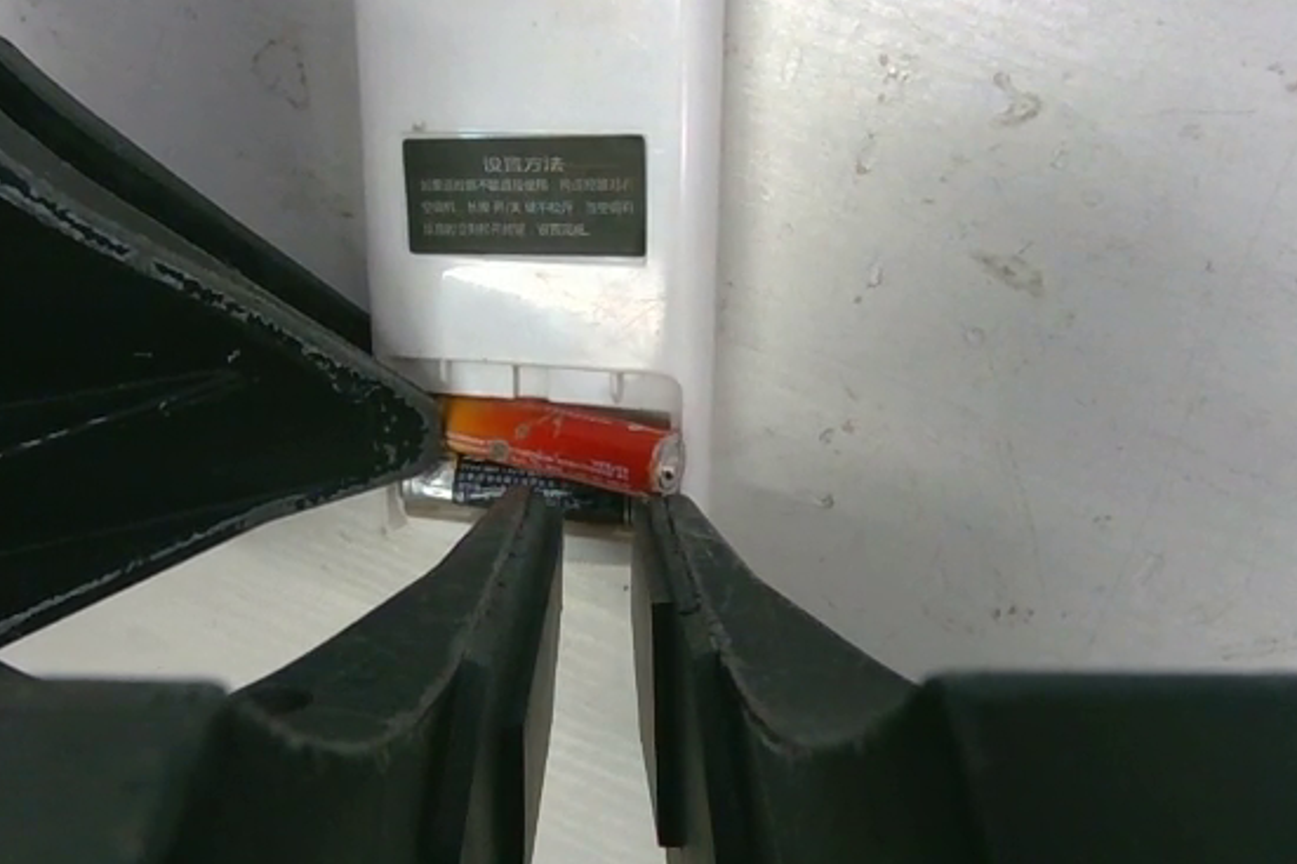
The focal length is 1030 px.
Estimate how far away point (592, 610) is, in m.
0.183
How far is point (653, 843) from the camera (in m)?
0.192
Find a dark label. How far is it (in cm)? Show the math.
Location: (507, 194)
Edges: (408, 196), (646, 196)
Size in the image = 646 − 408 = 238 px
True size ≈ 3.6 cm
Depth = focal length × true size / size in the image = 1030 × 3.6 / 238 = 15.6 cm
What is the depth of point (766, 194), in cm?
15.7
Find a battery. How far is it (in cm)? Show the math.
Location: (575, 443)
Edges: (442, 413), (681, 468)
Size in the image = √((681 − 442)² + (468 − 413)²) = 245 px
True size ≈ 3.8 cm
Depth = focal length × true size / size in the image = 1030 × 3.8 / 245 = 16.0 cm
